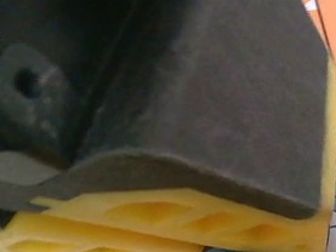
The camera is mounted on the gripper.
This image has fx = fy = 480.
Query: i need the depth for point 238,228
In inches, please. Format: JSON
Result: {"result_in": 2.7}
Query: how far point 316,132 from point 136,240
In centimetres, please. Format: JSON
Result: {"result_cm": 3.4}
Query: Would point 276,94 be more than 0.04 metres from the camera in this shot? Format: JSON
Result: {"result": true}
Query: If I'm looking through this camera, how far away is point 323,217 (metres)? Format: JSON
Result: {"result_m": 0.068}
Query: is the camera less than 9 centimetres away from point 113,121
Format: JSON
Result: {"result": true}
